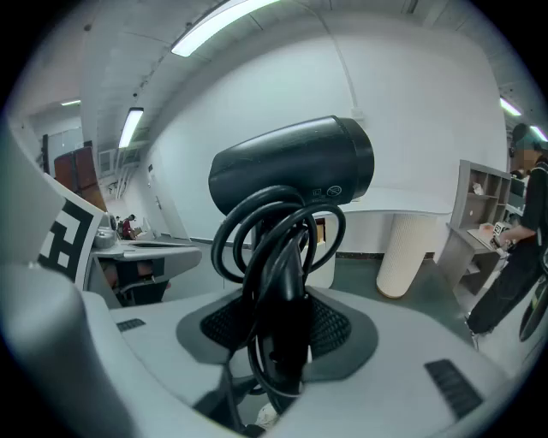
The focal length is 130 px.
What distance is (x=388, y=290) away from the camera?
0.739 m

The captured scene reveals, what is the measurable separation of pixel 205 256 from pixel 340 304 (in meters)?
2.303

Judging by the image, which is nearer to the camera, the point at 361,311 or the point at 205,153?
the point at 361,311

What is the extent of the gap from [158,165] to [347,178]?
3.397 m

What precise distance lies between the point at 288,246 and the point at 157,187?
12.348 feet

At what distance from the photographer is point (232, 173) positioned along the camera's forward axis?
0.100 m

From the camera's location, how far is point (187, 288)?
133.6 cm

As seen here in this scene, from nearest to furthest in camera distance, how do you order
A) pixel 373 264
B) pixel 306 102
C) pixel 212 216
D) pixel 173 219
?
pixel 306 102, pixel 373 264, pixel 212 216, pixel 173 219

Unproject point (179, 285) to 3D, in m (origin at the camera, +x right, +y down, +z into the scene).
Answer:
(-1.277, 0.865, 1.393)

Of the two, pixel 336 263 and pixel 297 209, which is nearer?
pixel 297 209

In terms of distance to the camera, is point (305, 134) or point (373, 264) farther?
point (373, 264)

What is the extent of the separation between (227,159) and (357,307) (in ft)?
0.466

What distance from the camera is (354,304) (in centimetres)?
6.2

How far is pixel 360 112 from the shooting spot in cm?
68.1

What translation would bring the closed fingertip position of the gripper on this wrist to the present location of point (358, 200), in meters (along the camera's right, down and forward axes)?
(0.485, -0.168, 0.558)

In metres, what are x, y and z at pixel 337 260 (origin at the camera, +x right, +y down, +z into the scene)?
(0.682, 0.434, 1.296)

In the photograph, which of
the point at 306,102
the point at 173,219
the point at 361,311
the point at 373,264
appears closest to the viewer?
the point at 361,311

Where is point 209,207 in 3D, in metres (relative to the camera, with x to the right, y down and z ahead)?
(-1.013, -0.204, 1.868)

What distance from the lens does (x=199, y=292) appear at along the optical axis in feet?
4.206

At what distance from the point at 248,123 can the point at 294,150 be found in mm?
1379

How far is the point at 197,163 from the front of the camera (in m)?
1.593

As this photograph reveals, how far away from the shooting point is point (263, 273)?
0.094 m

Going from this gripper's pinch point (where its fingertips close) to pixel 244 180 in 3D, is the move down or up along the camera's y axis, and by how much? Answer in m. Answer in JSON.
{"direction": "up", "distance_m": 0.086}

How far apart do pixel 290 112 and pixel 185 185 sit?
1961mm

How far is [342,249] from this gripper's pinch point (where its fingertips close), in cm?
138.7

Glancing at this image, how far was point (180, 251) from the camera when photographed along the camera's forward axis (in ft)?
0.398

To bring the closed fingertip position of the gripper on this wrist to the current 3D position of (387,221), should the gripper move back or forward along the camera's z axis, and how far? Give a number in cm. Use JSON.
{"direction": "forward", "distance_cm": 84.4}
